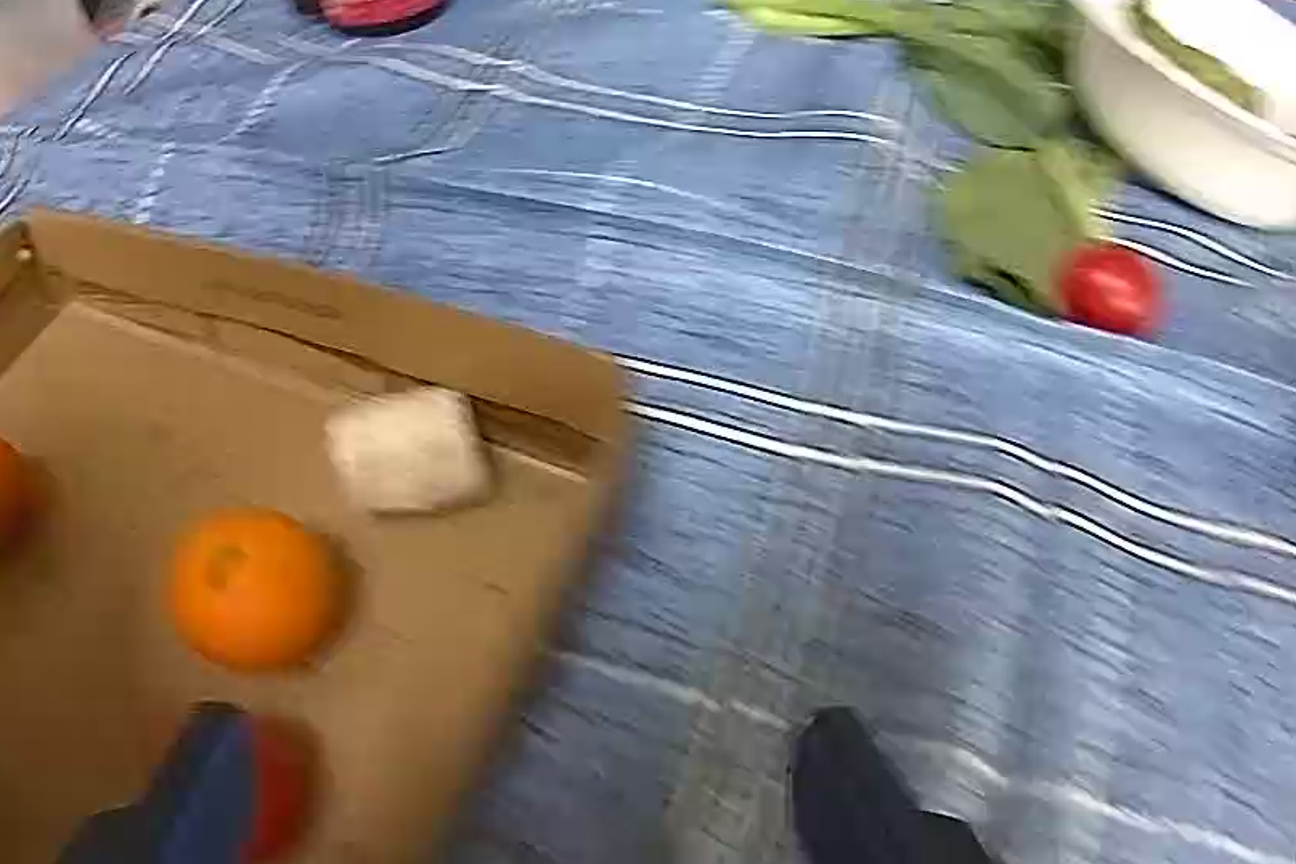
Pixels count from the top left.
Input: From this view, does the orange at (254, 580) appear narrower than 0.019 metres?
[1] Yes
[2] No
Output: 2
Input: is the orange at (254, 580) down or up from the white bowl at (1288, 166) in the photo? choose one
[1] up
[2] down
Output: 2
Input: In the frame, is the white bowl at (1288, 166) to the right or to the left of the orange at (254, 580)?
[1] left
[2] right
Output: 2
